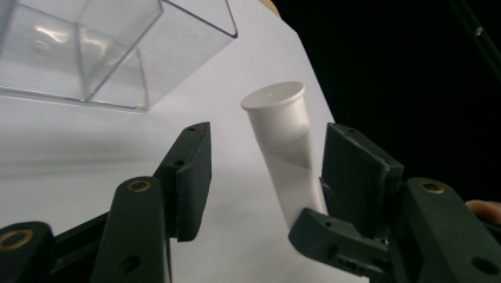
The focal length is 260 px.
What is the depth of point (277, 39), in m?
0.44
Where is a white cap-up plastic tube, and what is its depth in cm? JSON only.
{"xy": [273, 105], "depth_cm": 9.6}
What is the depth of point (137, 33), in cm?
10.8
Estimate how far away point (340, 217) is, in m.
0.14
